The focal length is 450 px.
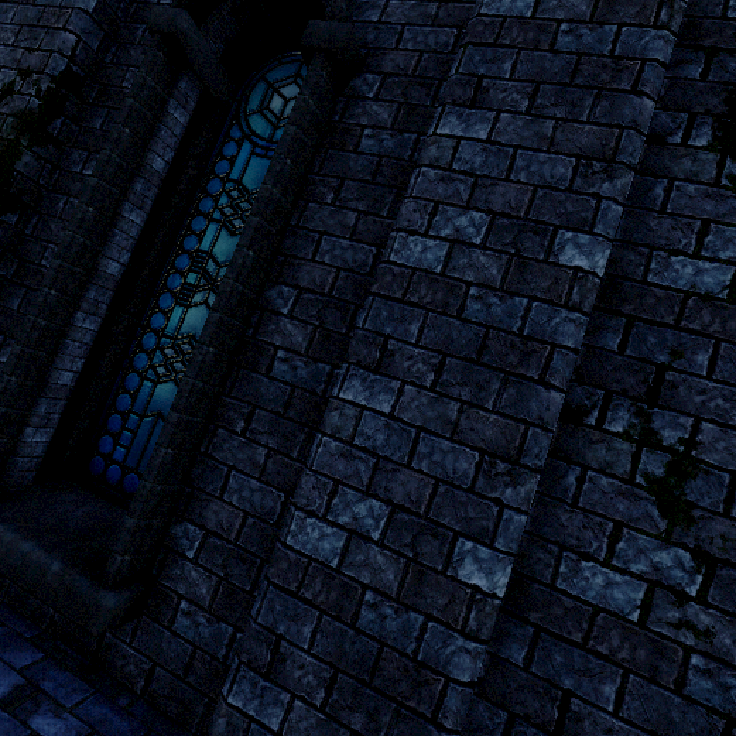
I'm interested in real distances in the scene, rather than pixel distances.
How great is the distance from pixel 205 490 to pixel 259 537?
0.43 metres

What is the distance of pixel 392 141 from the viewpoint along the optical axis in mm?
2756

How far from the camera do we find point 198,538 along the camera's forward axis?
258 cm

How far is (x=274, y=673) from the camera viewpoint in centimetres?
209

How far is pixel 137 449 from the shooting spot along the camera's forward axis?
10.7ft

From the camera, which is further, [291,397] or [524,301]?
[291,397]

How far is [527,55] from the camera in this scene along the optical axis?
2.35 metres

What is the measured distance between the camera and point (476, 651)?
1.95 m

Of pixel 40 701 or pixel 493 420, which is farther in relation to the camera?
pixel 40 701

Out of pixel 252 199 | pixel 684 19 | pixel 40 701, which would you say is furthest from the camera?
pixel 252 199

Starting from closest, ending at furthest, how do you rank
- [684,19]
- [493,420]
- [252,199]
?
1. [493,420]
2. [684,19]
3. [252,199]

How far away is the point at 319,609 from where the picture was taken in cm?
210

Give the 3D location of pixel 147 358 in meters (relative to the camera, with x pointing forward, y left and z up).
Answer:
(3.39, 1.69, 0.08)

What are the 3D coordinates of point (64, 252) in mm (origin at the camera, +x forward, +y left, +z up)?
(2833, 1976, 753)

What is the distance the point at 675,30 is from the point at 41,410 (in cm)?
424

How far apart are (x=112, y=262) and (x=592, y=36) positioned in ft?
10.5

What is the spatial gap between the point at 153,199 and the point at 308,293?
1.56 m

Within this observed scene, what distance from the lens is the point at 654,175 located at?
7.85 ft

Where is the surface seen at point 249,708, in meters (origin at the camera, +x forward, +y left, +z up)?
(2.09, 0.55, -1.55)

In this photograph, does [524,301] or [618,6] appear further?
[618,6]

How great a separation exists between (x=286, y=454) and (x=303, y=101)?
2.07 metres

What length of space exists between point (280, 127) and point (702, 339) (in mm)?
3160

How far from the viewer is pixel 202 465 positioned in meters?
2.65
